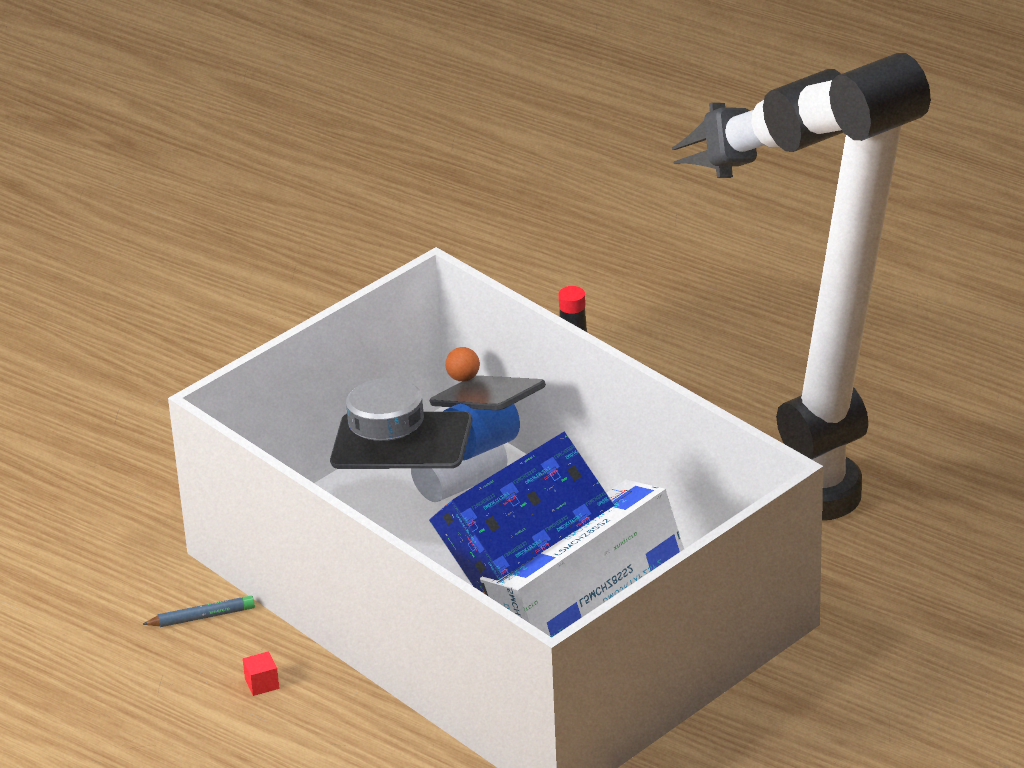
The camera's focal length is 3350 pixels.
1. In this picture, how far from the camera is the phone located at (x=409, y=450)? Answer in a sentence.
Along the camera's viewing axis, the phone located at (x=409, y=450) is 3.72m out.
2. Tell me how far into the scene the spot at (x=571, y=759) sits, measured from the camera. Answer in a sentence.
Seen from the camera, the spot at (x=571, y=759) lies at a depth of 3.41m.
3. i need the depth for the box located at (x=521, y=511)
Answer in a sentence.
Measured from the camera, the box located at (x=521, y=511) is 3.50m away.
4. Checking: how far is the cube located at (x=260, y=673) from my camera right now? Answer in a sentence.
In camera coordinates, the cube located at (x=260, y=673) has a depth of 3.58m.
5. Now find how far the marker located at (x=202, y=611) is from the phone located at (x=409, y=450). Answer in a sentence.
The real-world distance between the phone located at (x=409, y=450) and the marker located at (x=202, y=611) is approximately 0.29m.
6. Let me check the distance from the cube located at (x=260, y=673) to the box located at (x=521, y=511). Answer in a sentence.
The straight-line distance between the cube located at (x=260, y=673) and the box located at (x=521, y=511) is 0.34m.
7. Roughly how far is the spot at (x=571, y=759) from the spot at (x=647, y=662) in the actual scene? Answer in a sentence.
The distance from the spot at (x=571, y=759) to the spot at (x=647, y=662) is 0.13m.
